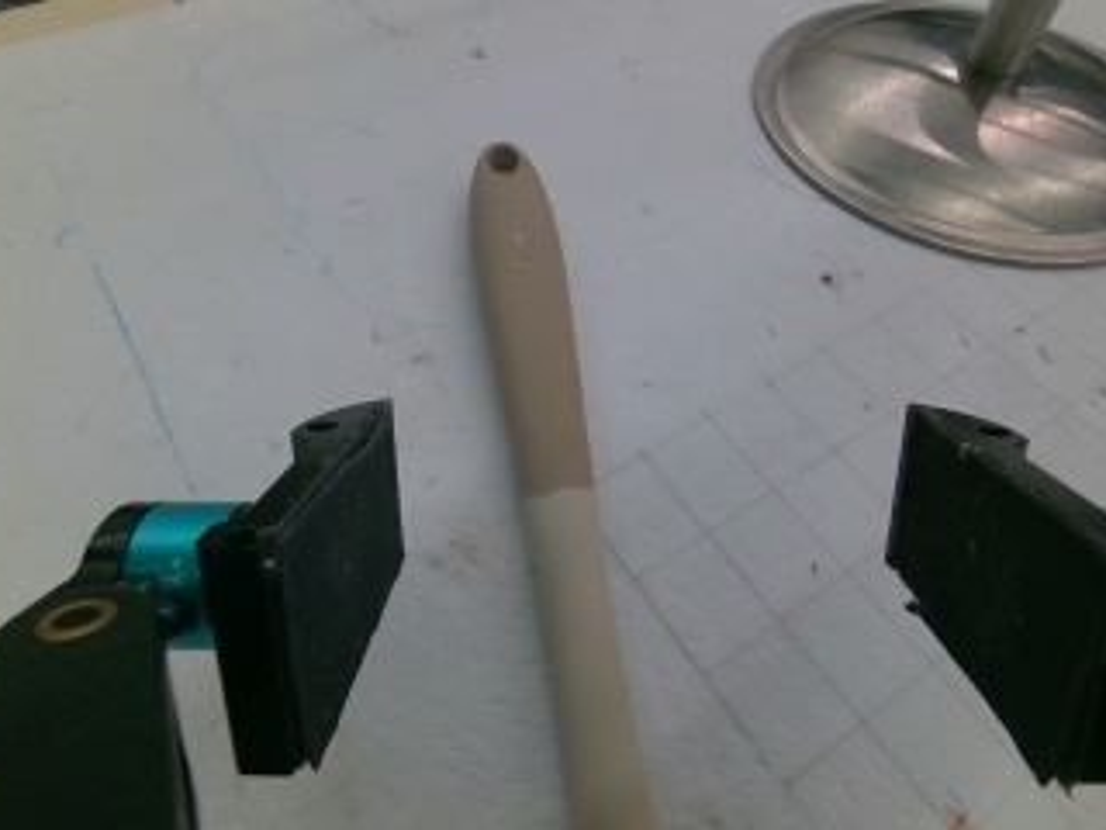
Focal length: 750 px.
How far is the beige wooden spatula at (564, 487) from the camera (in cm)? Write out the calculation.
Actual span ≈ 1.7 cm
Opposite edges: (519, 495), (594, 482)
Span in the image = √((594 − 519)² + (495 − 482)²) = 76 px
Distance = focal length × actual span ÷ span in the image = 750 × 1.7 ÷ 76 = 16.8 cm
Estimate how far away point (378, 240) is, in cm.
21.5
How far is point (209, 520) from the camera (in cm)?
8.1
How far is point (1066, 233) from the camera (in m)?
0.220
